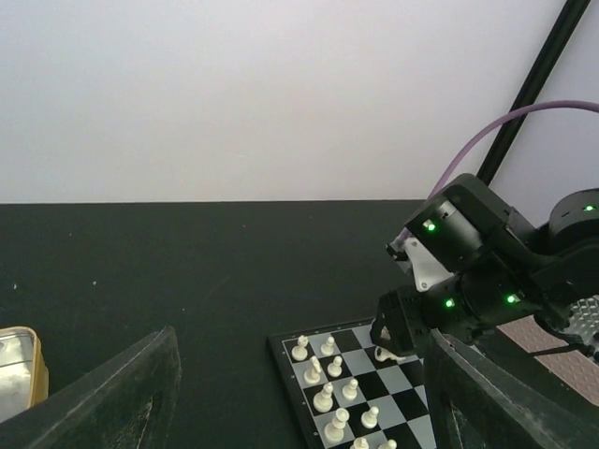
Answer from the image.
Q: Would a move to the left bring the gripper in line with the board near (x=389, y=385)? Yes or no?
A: no
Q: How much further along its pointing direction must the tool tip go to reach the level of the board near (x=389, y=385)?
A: around 22.4 cm
